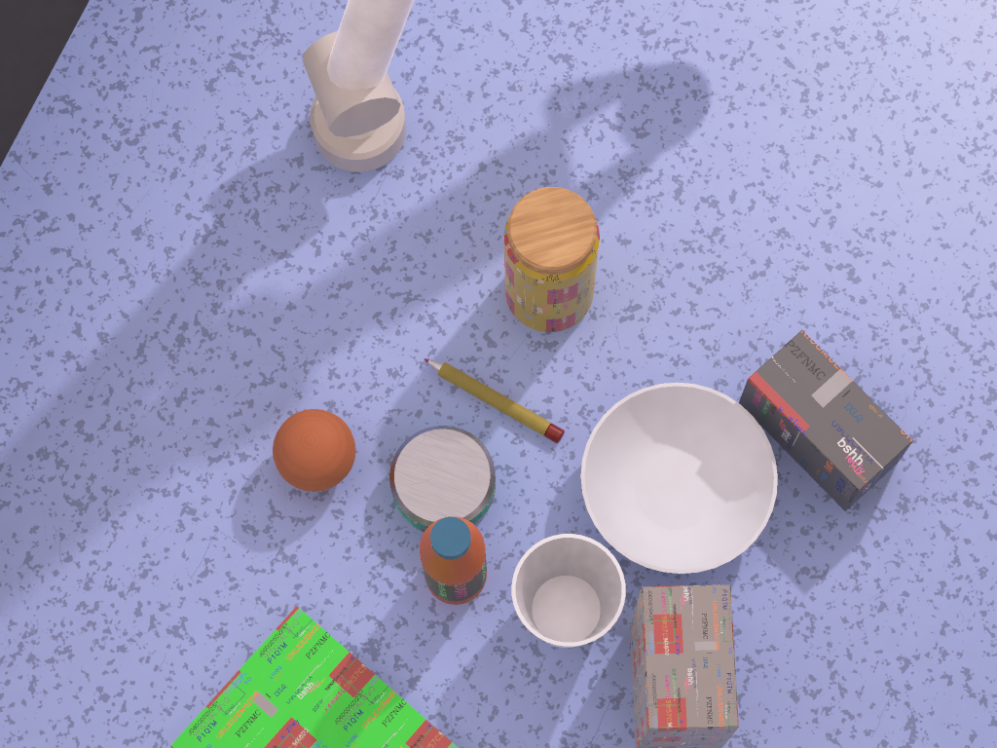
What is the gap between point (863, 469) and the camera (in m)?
1.630

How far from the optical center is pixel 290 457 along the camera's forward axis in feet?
5.413

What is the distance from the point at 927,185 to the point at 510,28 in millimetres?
384

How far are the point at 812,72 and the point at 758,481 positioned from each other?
0.377m

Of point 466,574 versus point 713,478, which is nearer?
point 466,574

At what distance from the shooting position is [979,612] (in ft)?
5.479

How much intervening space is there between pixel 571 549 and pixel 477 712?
0.152 metres

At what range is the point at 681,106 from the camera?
179.9 cm

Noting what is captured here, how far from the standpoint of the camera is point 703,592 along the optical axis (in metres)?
1.509

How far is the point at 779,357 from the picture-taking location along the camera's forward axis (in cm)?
165.7

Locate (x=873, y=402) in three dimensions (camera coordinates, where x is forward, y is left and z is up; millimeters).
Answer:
(1646, -296, -23)

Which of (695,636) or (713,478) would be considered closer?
(695,636)

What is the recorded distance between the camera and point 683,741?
155.7 cm

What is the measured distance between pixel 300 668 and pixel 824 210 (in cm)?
58.3

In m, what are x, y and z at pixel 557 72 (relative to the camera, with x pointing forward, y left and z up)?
(1.809, -0.051, 0.261)

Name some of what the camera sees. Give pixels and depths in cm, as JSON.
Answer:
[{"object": "bottle", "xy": [454, 560], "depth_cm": 156.0}, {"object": "ball", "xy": [313, 450], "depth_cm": 164.5}]

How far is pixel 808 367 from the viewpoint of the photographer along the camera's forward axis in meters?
1.654
